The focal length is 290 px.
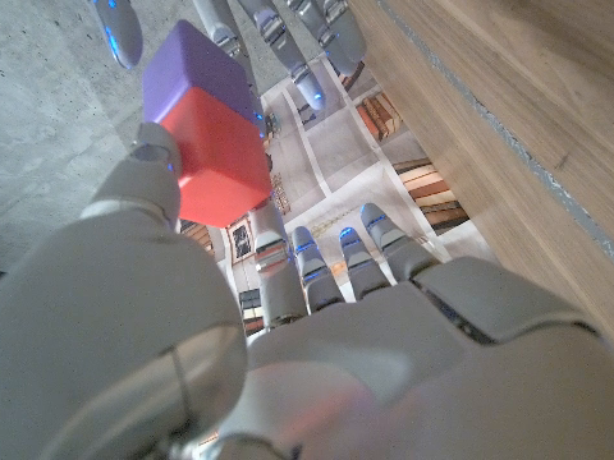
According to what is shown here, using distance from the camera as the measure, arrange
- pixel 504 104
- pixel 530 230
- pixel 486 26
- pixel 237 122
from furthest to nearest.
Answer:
pixel 530 230, pixel 504 104, pixel 486 26, pixel 237 122

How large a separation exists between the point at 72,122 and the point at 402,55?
0.890m

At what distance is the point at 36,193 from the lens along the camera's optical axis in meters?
0.987

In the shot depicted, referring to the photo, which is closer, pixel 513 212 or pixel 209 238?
pixel 513 212

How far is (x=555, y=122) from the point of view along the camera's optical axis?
8.42 inches

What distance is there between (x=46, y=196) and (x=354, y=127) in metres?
1.034

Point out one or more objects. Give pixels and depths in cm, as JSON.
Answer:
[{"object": "purple block", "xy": [198, 72], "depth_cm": 13.2}, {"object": "red block", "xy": [216, 147], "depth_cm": 12.0}]

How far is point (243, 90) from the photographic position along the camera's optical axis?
0.503 ft

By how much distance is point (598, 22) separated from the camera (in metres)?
0.153

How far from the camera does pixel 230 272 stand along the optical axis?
72.7 cm

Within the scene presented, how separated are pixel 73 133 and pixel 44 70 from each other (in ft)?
0.563

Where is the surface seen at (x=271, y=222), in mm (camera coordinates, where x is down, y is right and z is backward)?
(-3, -17, -143)

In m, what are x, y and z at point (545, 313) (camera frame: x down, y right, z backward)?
(0.016, 0.051, -0.058)

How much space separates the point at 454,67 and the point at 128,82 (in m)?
0.824

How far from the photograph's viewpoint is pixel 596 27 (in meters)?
0.155

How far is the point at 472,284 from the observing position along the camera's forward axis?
7.1 cm

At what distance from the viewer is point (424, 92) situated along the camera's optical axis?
45.2 cm
